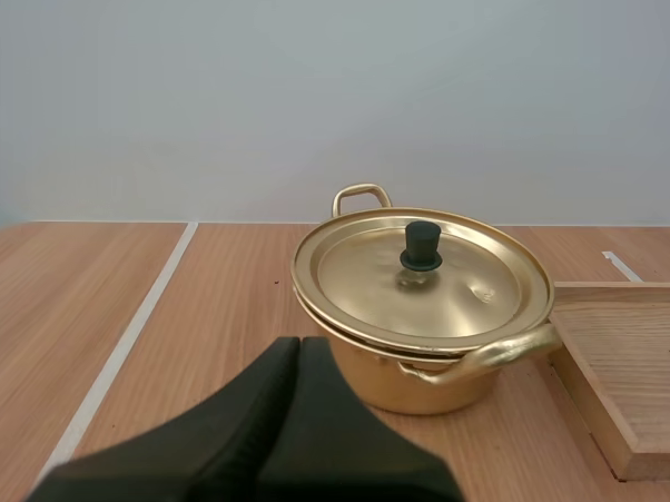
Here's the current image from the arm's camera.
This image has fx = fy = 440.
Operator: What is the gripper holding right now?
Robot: The gripper doesn't appear to be holding anything.
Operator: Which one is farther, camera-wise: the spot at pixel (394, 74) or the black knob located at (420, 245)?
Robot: The spot at pixel (394, 74).
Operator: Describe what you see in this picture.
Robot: A gold-coloured pot with two handles and a black-knobbed lid sits on a wood-grain table beside a wooden tray, with a plain pale wall behind and dark gripper fingers in the foreground.
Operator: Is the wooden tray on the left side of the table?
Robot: No, the wooden tray is on the right side of the table.
